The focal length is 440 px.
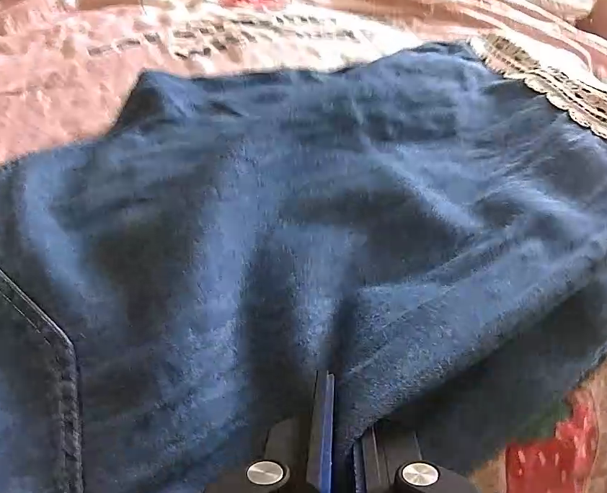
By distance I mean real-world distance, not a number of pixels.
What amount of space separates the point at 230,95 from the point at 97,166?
82mm

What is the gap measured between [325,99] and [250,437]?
0.169m

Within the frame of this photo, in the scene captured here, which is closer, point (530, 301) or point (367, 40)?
point (530, 301)

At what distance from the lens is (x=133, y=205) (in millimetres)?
158

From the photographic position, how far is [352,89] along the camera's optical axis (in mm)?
230

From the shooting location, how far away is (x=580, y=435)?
140 mm

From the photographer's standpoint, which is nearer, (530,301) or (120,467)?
(120,467)

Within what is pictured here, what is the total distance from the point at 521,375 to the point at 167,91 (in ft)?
0.671

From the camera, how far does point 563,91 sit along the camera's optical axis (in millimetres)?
242

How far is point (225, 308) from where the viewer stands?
0.137m

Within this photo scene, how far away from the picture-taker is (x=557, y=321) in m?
0.158

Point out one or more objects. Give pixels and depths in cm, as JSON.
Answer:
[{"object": "bed", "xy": [272, 5], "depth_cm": 35.8}, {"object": "pants", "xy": [272, 233], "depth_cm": 16.0}]

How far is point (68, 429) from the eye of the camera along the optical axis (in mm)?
108

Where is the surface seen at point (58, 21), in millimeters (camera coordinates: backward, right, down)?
(-306, -216, -198)

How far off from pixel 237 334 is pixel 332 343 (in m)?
0.030

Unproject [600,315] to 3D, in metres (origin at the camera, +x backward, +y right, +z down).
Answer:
(-0.162, 0.131, 0.029)

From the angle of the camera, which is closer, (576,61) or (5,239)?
(5,239)

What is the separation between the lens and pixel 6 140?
0.205m
